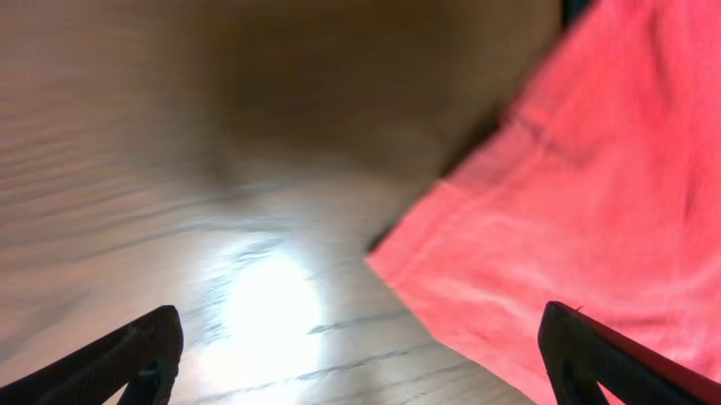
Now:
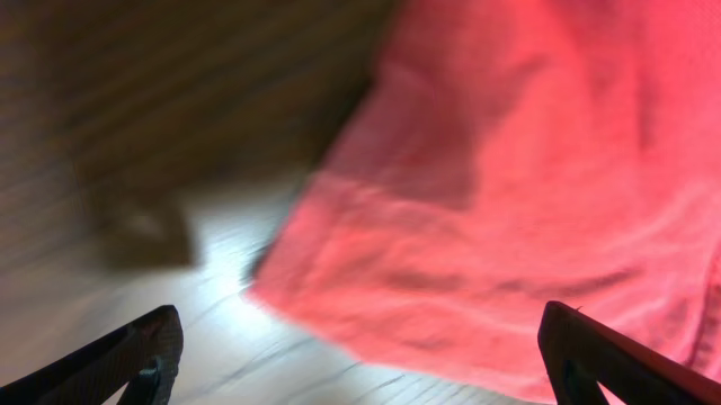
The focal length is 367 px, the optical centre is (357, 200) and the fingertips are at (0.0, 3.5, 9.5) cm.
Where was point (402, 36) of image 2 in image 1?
[523, 102]
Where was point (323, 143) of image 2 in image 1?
[451, 162]
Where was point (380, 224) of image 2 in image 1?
[477, 229]
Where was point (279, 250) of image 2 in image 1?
[398, 231]
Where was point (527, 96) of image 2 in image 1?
[607, 159]
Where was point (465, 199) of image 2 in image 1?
[544, 225]
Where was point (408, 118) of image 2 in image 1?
[516, 157]
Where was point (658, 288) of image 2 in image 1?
[690, 340]
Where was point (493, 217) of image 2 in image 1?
[562, 245]
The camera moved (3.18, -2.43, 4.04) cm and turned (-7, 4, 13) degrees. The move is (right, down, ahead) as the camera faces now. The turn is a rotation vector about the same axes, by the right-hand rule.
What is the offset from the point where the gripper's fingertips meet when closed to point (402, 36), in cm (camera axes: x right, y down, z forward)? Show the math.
In image 1: (523, 102)
Lens distortion: small
Without the rotation = (523, 102) rotated by (7, -4, -13) degrees = (469, 22)
Shift in x = 469 - 402 = 67 px
Pixels from centre = 469 - 357 = 112 px
Depth = (focal length * move right - pixels from centre * move ahead) / shift = (367 * 3.18 - 112 * 4.04) / 67 = (1167.06 - 452.48) / 67 = 714.58 / 67 = 10.7 cm
Right of the camera = (x - centre x) * depth / focal length = (402 - 357) * 10.7 / 367 = 1.3 cm
Down from the camera = (y - centre y) * depth / focal length = (36 - 200) * 10.7 / 367 = -4.8 cm
From the fingertips = (right, down, depth) - fingertips = (1.3, -4.8, 10.7) - (0.0, 3.5, 9.5) = (1.3, -8.3, 1.2) cm
Between the fingers? no
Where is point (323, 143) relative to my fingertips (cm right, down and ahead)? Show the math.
In image 1: (451, 162)
Lens distortion: small
Without the rotation = (451, 162) rotated by (7, -4, -13) degrees = (410, 99)
Shift in x = 410 - 323 = 87 px
Pixels from centre = 410 - 357 = 53 px
Depth = (focal length * move right - pixels from centre * move ahead) / shift = (367 * 3.18 - 53 * 4.04) / 87 = (1167.06 - 214.12) / 87 = 952.94 / 87 = 11.0 cm
Right of the camera = (x - centre x) * depth / focal length = (323 - 357) * 11.0 / 367 = -1.0 cm
Down from the camera = (y - centre y) * depth / focal length = (143 - 200) * 11.0 / 367 = -1.7 cm
From the fingertips = (right, down, depth) - fingertips = (-1.0, -1.7, 11.0) - (0.0, 3.5, 9.5) = (-1.0, -5.2, 1.5) cm
Between the fingers? no
